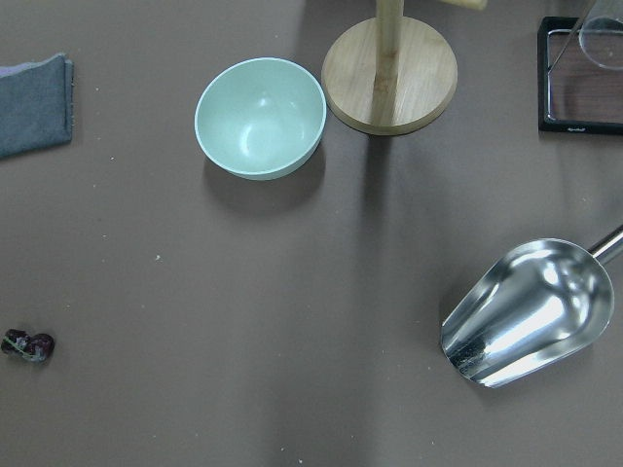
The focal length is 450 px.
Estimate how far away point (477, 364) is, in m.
0.40
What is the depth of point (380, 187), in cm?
47.5
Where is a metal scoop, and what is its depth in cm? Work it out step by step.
Position in the image: (541, 305)
Opposite edges: (443, 350), (605, 270)
Span in pixels = sqrt((605 - 443)^2 + (350 - 270)^2) = 181 px
Actual span: about 15.4 cm
Distance = focal length * actual span / span in pixels = 450 * 15.4 / 181 = 38.3 cm
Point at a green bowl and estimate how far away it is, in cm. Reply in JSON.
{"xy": [260, 116], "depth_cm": 50.2}
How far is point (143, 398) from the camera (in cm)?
43.8
